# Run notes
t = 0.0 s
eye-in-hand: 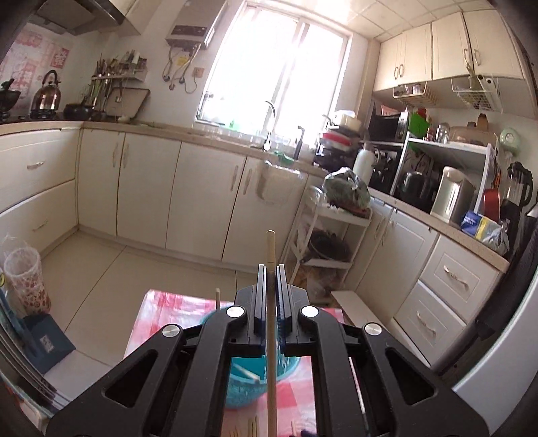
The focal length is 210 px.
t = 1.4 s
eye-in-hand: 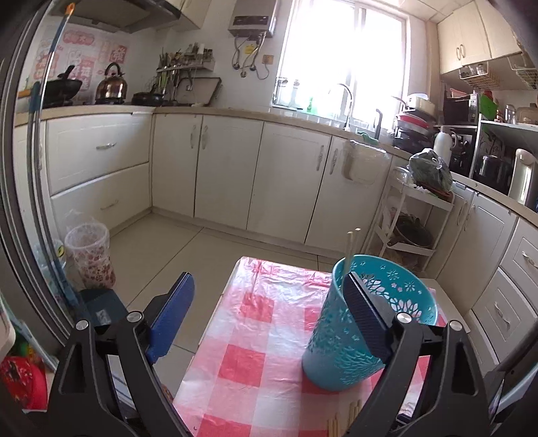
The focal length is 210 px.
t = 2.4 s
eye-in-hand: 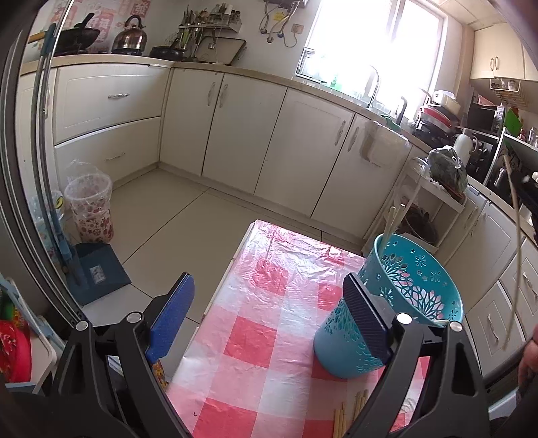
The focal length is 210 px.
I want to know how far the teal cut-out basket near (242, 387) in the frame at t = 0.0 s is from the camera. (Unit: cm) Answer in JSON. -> {"value_cm": 17.7}
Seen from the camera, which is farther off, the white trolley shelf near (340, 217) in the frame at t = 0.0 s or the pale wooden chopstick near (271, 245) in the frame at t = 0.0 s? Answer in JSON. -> {"value": "white trolley shelf"}
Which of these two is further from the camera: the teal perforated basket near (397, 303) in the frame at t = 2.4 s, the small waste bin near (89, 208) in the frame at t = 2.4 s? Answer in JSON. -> {"value": "small waste bin"}
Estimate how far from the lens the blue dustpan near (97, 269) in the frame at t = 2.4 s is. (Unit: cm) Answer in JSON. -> {"value_cm": 58.7}
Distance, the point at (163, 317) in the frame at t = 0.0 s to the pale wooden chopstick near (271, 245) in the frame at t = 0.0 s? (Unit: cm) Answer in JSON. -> {"value_cm": 37.2}
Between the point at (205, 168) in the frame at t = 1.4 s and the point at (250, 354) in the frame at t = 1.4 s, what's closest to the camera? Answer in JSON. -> {"value": "point at (250, 354) in the frame at t = 1.4 s"}
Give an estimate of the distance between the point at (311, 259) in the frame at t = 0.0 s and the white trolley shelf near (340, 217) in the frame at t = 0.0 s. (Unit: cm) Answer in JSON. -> {"value_cm": 26.3}
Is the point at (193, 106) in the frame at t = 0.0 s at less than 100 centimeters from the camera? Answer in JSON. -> {"value": false}
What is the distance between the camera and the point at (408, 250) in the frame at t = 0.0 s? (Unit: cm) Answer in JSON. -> {"value_cm": 79.2}
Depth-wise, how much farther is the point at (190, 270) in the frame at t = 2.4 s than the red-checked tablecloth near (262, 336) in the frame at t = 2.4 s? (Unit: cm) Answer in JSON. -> {"value_cm": 55.8}
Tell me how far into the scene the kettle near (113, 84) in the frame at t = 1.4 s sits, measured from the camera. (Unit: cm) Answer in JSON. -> {"value_cm": 82.5}
